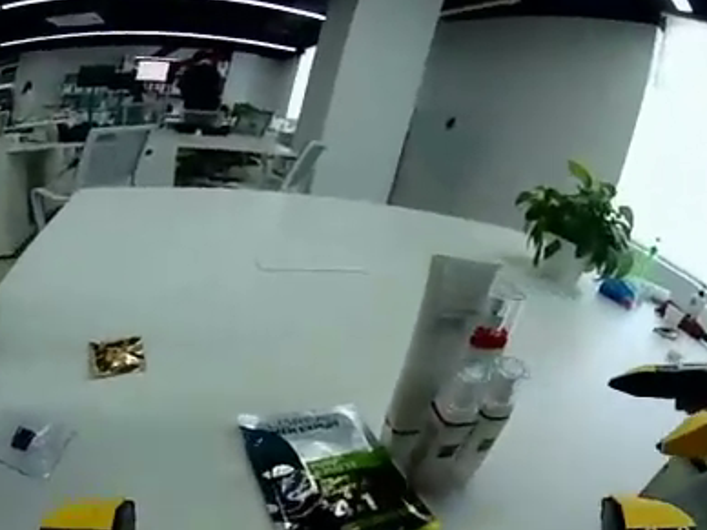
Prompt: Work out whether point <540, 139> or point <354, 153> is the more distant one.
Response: Point <354, 153>.

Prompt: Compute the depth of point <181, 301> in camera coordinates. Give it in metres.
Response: Approx. 0.48 meters.

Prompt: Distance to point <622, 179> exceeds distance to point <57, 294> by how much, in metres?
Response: Approx. 1.77 meters.

